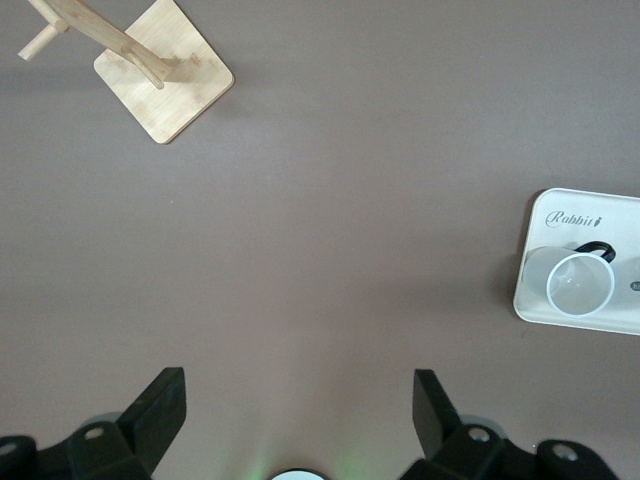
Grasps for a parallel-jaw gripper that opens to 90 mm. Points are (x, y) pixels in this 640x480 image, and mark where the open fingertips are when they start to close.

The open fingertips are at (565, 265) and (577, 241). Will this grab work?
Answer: Yes

